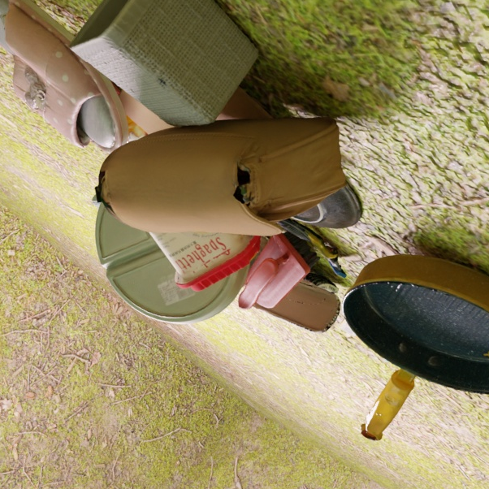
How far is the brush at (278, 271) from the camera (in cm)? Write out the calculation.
Edge pixels: (239, 306), (296, 249)
True span across the view ≈ 10.3 cm
Span in pixels = √((296 - 239)² + (306 - 249)²) = 81 px
Focal length ≈ 750 px
Distance = focal length × true span / span in pixels = 750 × 10.3 / 81 = 95.4 cm
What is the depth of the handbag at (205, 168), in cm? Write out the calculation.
Edge pixels: (95, 187), (346, 179)
True span across the view ≈ 21.6 cm
Span in pixels = √((346 - 95)² + (187 - 179)²) = 251 px
Distance = focal length × true span / span in pixels = 750 × 21.6 / 251 = 64.5 cm
